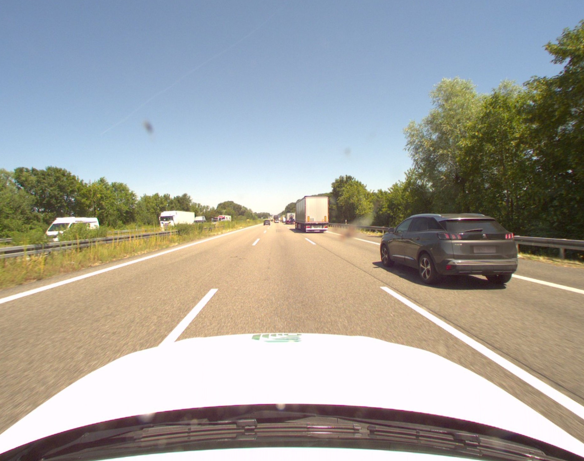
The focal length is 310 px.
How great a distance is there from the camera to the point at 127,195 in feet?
202

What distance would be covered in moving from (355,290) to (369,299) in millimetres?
677

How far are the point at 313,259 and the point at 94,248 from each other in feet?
28.6

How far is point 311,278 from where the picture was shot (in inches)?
314

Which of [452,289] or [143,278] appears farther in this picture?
[143,278]

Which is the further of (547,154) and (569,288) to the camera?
(547,154)

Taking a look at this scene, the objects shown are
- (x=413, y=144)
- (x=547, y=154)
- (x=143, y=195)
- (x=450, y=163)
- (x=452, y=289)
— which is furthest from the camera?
(x=143, y=195)

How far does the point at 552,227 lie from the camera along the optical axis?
48.3ft

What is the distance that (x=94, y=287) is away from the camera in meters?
6.82

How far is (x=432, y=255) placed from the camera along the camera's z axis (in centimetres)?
709

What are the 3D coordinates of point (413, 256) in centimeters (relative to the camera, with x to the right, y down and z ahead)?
(301, 63, 796)

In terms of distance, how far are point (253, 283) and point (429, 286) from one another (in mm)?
3925

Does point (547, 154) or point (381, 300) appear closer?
point (381, 300)

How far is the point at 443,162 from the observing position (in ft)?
71.2

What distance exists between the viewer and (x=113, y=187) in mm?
59643

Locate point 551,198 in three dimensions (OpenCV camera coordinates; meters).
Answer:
(12.63, -1.57, 15.86)

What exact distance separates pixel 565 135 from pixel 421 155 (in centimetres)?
918

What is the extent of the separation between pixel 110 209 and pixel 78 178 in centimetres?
1034

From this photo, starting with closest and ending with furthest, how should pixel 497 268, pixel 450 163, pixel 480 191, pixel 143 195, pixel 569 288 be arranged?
1. pixel 497 268
2. pixel 569 288
3. pixel 480 191
4. pixel 450 163
5. pixel 143 195

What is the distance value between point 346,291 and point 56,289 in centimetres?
642

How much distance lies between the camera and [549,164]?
50.2 ft

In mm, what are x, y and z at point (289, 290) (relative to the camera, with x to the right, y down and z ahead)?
(-65, 1253, 6601)

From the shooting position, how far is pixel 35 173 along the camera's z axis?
39298 millimetres
